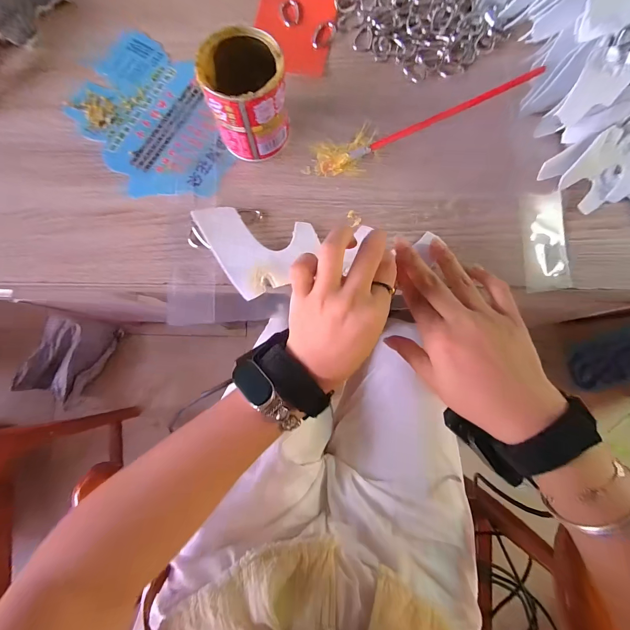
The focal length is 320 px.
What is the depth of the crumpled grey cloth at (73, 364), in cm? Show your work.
Edges: (109, 323), (63, 404)
Actual size ≈ 27.5 cm
Size in pixels = sqrt((109 - 63)^2 + (404 - 323)^2) = 93 px
Distance = focal length * actual size / size in pixels = 320 * 27.5 / 93 = 94.6 cm
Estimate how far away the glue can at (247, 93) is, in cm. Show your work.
Edges: (235, 25), (246, 161)
Actual size ≈ 11.3 cm
Size in pixels = sqrt((246 - 235)^2 + (161 - 25)^2) = 136 px
Distance = focal length * actual size / size in pixels = 320 * 11.3 / 136 = 26.6 cm
